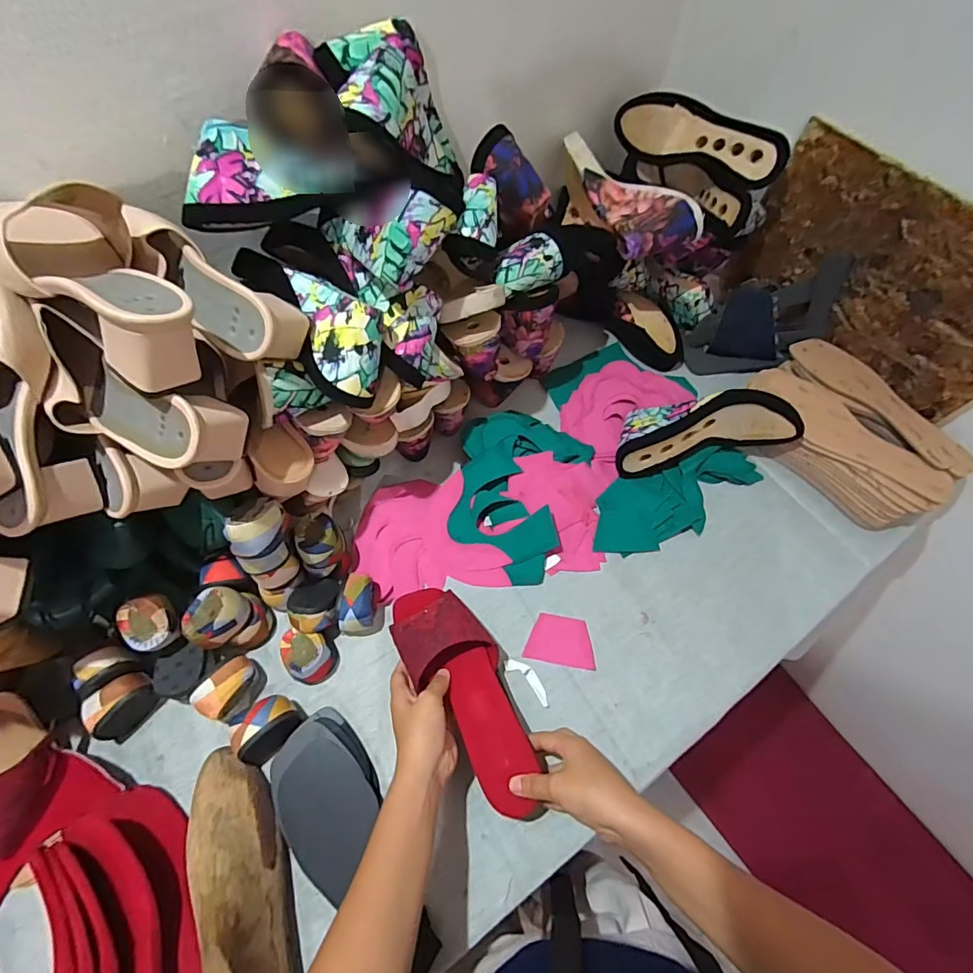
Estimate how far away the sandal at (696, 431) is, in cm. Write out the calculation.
Opposite edges: (615, 455), (799, 414)
Actual span ≈ 24.5 cm
Span in the image = sqrt((799 - 615)^2 + (455 - 414)^2) = 189 px
Focal length ≈ 480 px
Distance = focal length * actual span / span in the image = 480 * 24.5 / 189 = 62.2 cm
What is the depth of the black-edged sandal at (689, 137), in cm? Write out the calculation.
Opposite edges: (616, 113), (786, 166)
Actual span ≈ 24.4 cm
Span in the image = sqrt((786 - 616)^2 + (166 - 113)^2) = 178 px
Distance = focal length * actual span / span in the image = 480 * 24.4 / 178 = 65.8 cm
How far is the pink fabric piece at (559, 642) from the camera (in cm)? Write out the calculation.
Opposite edges: (522, 653), (596, 666)
Actual span ≈ 8.6 cm
Span in the image = sqrt((596 - 522)^2 + (666 - 653)^2) = 75 px
Distance = focal length * actual span / span in the image = 480 * 8.6 / 75 = 55.0 cm
